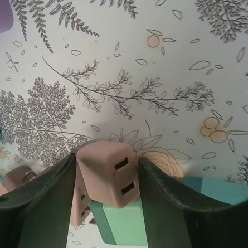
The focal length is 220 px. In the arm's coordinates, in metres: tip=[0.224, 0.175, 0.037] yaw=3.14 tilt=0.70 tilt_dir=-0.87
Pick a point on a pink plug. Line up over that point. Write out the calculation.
Pink plug: pixel (109, 174)
Spot straight below the gripper: (106, 161)
Offset right in the image ≈ 0.008 m
Offset up in the image ≈ -0.002 m
Image right, in the arm's axes = (cos(yaw), sin(yaw)) = (cos(3.14), sin(3.14)) = (-1.000, 0.002)
Image up, in the arm's axes = (-sin(yaw), cos(yaw)) = (-0.002, -1.000)
Move = offset right * image right + offset up * image up = 0.008 * (-1.000, 0.002) + (-0.002) * (-0.002, -1.000) = (-0.008, 0.002) m
Goal = tip + move = (0.224, 0.175) + (-0.008, 0.002) = (0.216, 0.177) m
Length of the move = sqrt((-0.008)^2 + 0.002^2) = 0.008 m
Lined up to begin with (within 0.02 m)? 0.008 < 0.02, so yes
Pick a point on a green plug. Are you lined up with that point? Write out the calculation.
Green plug: pixel (127, 223)
Spot straight below the gripper: (106, 161)
Offset right in the image ≈ 0.017 m
Offset up in the image ≈ -0.046 m
Image right, in the arm's axes = (cos(yaw), sin(yaw)) = (cos(3.14), sin(3.14)) = (-1.000, 0.002)
Image up, in the arm's axes = (-sin(yaw), cos(yaw)) = (-0.002, -1.000)
Move = offset right * image right + offset up * image up = 0.017 * (-1.000, 0.002) + (-0.046) * (-0.002, -1.000) = (-0.017, 0.046) m
Goal = tip + move = (0.224, 0.175) + (-0.017, 0.046) = (0.207, 0.221) m
Length of the move = sqrt((-0.017)^2 + 0.046^2) = 0.049 m
Lined up (within 0.02 m)? 0.049 >= 0.02, so no
